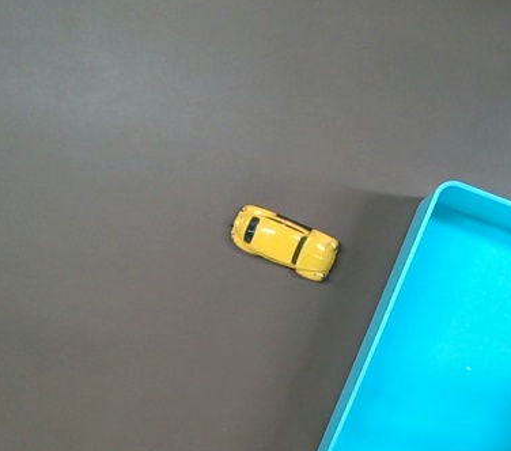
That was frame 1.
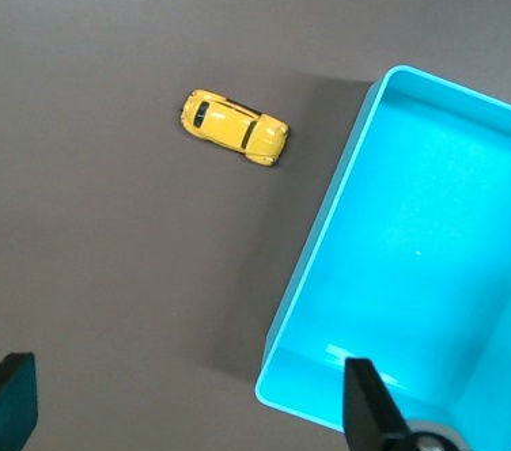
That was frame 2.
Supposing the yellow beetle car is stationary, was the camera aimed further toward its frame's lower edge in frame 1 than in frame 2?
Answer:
no
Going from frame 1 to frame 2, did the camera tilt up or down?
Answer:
down
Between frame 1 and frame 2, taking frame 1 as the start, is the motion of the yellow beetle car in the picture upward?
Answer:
yes
